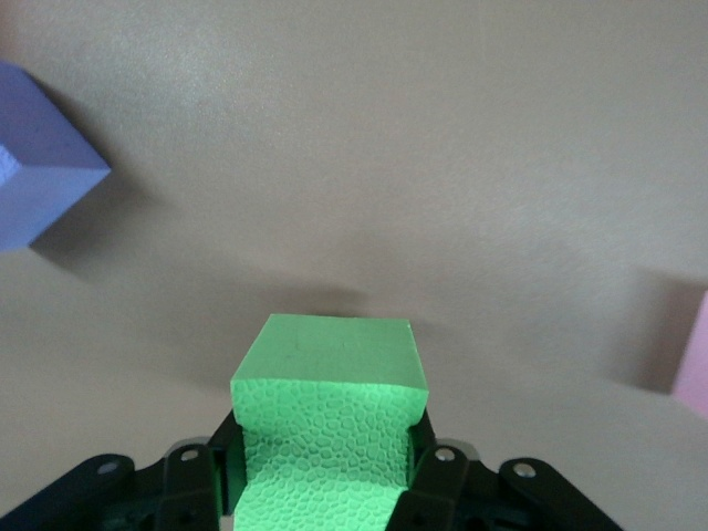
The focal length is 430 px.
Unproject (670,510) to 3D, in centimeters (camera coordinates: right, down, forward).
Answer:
(18.6, 14.3, 25.3)

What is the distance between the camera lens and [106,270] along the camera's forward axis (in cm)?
21.6

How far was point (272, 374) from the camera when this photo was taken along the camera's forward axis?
0.13 meters

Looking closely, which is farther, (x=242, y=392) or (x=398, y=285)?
(x=398, y=285)

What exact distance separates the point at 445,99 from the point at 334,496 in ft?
0.57

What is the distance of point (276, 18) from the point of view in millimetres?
194

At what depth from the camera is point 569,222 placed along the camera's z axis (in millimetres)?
217

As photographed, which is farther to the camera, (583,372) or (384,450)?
(583,372)

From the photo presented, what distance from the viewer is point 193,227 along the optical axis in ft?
0.70

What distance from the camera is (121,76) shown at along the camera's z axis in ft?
0.65

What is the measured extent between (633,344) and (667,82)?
0.13m

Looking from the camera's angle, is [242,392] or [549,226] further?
[549,226]

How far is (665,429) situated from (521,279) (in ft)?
0.41

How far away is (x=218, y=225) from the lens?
0.697ft

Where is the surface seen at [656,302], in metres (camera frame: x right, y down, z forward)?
(0.160, 0.017, 0.227)

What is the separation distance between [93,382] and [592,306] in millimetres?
269

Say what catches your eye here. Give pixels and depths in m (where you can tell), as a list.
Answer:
- pink block [696,358]
- purple block [39,166]: 0.157 m
- green block [329,377]: 0.130 m

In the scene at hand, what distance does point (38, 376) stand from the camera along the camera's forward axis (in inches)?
8.92
